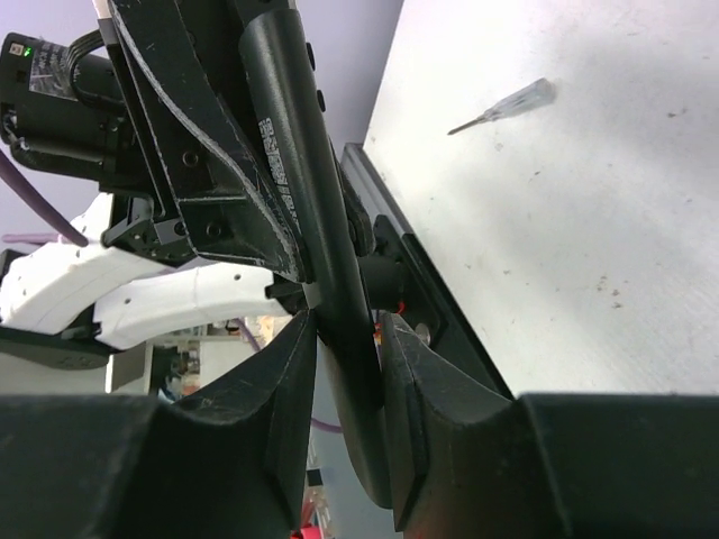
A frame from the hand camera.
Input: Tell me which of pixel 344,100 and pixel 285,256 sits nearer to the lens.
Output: Pixel 285,256
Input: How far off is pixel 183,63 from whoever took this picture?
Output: 15.2 cm
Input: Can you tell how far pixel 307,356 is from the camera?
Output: 11.3 cm
